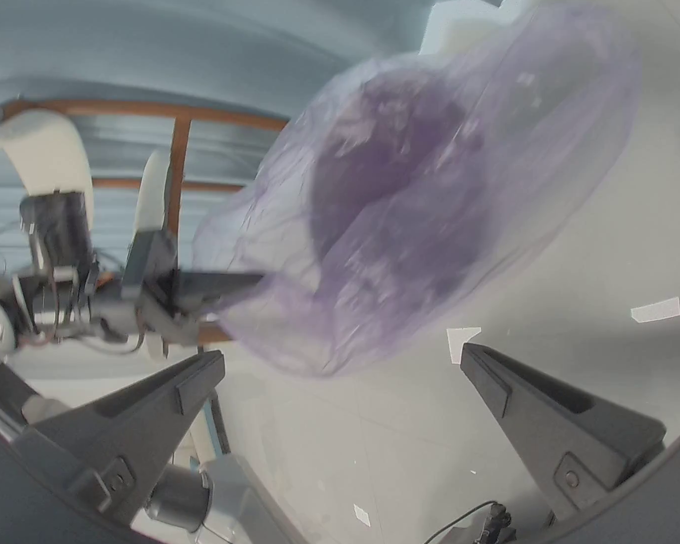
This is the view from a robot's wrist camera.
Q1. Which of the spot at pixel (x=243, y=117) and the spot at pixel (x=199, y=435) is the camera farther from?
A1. spot at pixel (x=199, y=435)

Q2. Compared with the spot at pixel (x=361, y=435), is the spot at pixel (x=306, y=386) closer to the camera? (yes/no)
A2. No

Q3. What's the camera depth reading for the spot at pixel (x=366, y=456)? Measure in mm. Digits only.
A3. 642

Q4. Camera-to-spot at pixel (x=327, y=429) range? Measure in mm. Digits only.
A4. 797

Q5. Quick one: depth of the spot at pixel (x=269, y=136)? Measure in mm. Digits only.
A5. 620

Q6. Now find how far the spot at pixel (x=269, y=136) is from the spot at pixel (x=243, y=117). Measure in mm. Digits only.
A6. 215

